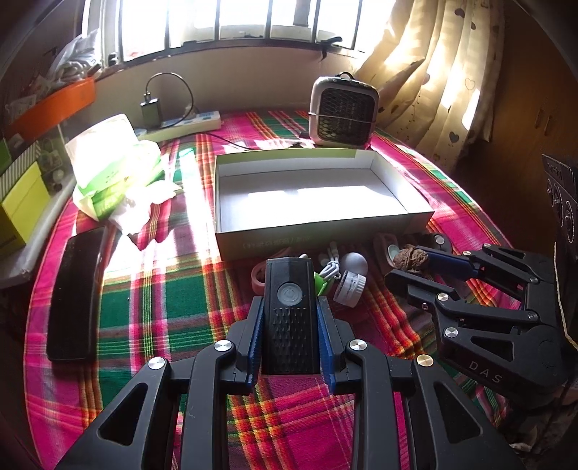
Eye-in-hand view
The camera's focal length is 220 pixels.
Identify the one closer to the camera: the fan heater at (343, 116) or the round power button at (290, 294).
round power button
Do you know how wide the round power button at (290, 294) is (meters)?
0.012
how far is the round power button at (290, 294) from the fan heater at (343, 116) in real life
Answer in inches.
13.2
